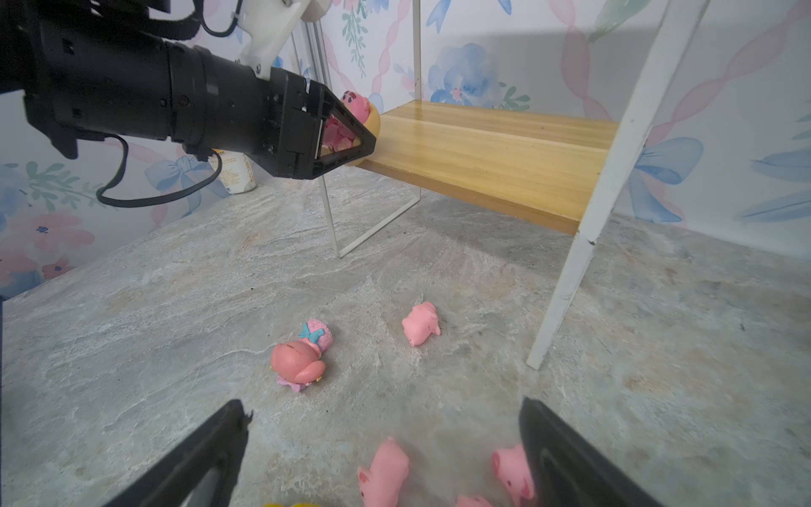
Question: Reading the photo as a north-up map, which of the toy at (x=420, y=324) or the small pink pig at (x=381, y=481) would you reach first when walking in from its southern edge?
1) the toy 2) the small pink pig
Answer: 2)

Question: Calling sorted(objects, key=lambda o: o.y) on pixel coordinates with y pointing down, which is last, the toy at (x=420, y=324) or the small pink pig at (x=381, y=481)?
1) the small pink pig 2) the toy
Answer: 1)

